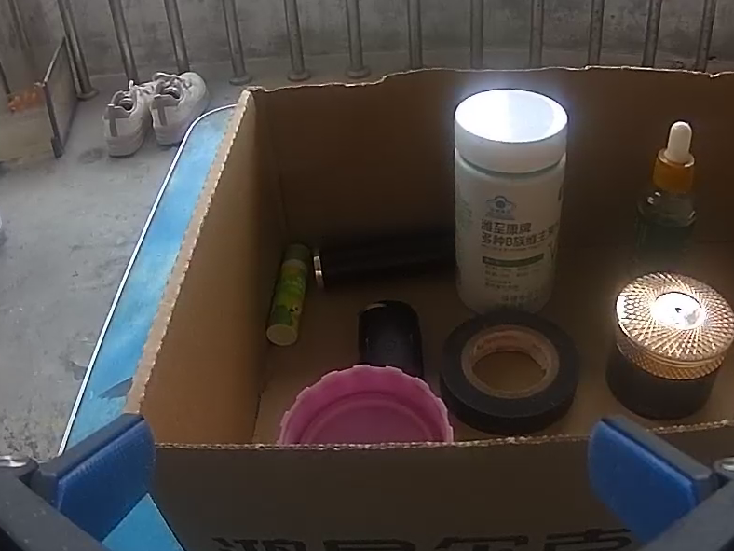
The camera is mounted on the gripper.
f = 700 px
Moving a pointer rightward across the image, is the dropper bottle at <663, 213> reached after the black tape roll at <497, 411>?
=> yes
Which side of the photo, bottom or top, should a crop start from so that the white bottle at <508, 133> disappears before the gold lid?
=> top
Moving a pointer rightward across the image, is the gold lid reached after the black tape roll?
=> yes
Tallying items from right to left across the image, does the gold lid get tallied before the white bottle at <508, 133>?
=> yes
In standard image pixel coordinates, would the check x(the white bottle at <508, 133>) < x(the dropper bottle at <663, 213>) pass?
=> yes
